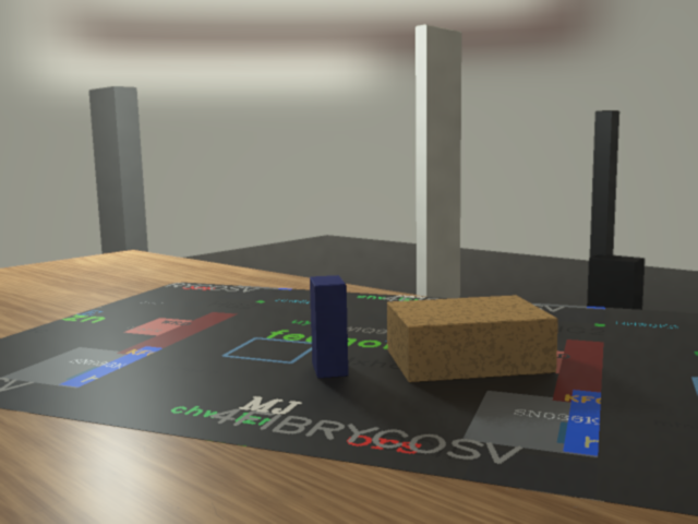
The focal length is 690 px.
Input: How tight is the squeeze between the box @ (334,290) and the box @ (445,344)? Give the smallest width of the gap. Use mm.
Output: 42mm
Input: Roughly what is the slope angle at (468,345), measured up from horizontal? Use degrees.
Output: 90°
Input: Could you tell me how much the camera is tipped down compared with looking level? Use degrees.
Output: 10°
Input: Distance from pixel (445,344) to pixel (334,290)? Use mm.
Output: 91mm
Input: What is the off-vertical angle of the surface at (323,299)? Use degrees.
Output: 0°
